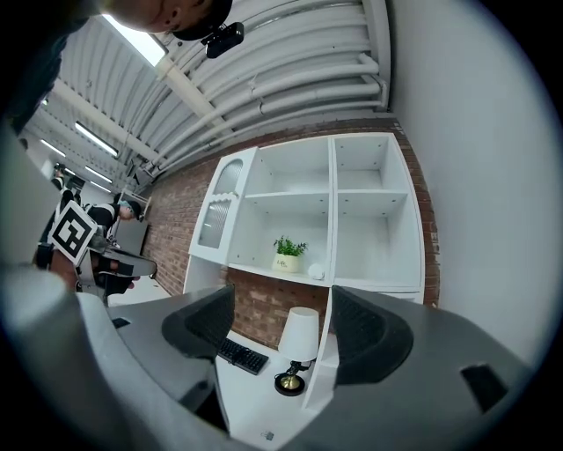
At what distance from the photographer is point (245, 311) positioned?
2.420ft

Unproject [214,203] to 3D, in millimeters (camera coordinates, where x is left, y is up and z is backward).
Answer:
(363, 112, -680)

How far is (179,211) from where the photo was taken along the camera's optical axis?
145.5 cm

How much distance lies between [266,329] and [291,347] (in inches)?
14.09

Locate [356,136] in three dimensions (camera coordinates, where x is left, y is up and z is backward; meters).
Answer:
(-0.350, 0.402, -0.499)

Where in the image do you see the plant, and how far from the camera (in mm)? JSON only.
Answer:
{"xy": [288, 250], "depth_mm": 609}

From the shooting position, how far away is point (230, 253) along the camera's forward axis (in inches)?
21.39

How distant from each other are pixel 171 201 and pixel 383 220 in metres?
2.485

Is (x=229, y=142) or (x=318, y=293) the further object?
(x=229, y=142)

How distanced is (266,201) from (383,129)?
1.124m

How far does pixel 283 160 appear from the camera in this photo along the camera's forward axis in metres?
0.758

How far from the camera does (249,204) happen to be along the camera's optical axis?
656 millimetres

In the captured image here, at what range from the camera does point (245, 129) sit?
1196 mm

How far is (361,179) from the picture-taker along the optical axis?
0.678 m

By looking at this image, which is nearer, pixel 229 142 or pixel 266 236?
pixel 266 236

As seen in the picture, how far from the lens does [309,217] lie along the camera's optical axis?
0.714m

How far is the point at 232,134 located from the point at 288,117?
0.655m

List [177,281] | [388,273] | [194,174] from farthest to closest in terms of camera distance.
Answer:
[194,174], [177,281], [388,273]
